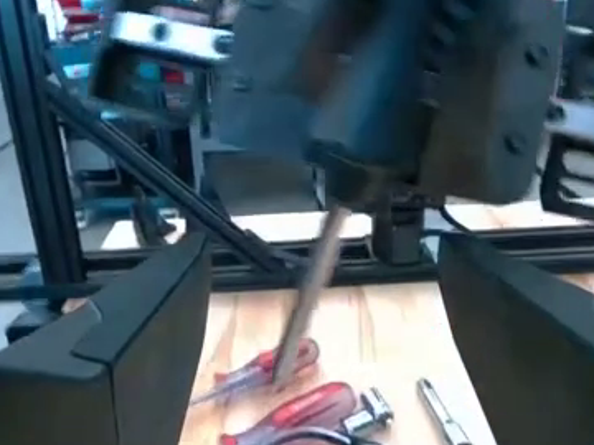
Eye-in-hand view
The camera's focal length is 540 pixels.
From the fingertips, the distance to the grey-handled screwdriver at (454, 429) comes to 345 mm.
